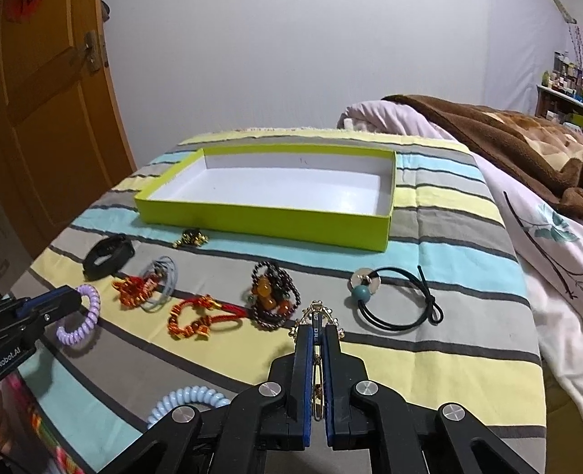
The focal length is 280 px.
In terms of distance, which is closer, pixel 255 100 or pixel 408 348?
pixel 408 348

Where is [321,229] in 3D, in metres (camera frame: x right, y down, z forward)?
(0.024, -0.006, 0.224)

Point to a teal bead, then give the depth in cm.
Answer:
(361, 293), 17.5 cm

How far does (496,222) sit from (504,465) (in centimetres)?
26.4

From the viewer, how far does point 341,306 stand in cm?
18.1

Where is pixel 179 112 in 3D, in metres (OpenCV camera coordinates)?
(-0.571, -0.638, 1.236)

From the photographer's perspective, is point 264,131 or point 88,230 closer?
point 88,230

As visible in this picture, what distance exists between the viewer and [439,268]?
192 mm

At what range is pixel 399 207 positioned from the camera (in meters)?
0.26

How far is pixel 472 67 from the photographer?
1.22 m

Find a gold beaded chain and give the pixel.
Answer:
(319,318)

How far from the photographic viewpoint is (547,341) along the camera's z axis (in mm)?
232

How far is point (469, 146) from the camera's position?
50.8 centimetres

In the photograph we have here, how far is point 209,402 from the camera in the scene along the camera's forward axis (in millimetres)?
131

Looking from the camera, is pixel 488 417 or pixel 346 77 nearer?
pixel 488 417

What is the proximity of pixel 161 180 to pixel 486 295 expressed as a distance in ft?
1.22

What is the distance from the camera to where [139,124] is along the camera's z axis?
4.024ft

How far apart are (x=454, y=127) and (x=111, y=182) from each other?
126.7cm

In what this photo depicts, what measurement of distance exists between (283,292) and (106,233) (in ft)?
0.89
